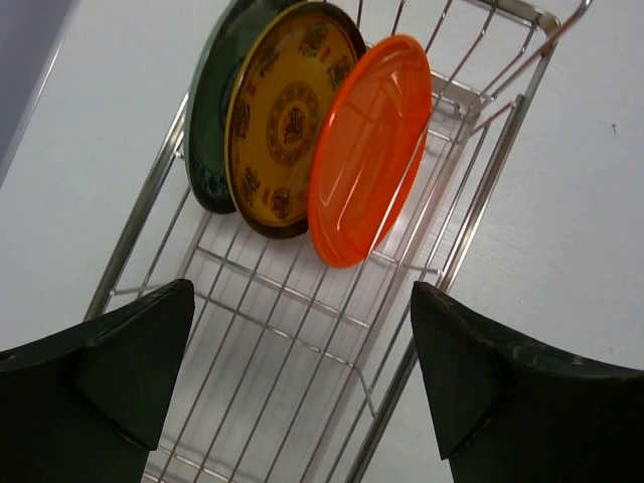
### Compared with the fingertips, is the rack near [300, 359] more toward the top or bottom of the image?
bottom

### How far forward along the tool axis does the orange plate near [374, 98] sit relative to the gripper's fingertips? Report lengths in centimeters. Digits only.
17.1

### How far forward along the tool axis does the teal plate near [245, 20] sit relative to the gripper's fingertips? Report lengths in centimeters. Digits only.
13.4

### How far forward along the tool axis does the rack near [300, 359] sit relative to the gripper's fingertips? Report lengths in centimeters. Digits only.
6.0

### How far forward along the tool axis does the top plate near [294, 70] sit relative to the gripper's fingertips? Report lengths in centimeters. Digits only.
15.9

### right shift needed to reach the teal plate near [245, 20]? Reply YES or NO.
NO

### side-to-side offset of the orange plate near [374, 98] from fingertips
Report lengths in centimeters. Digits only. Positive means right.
4.6

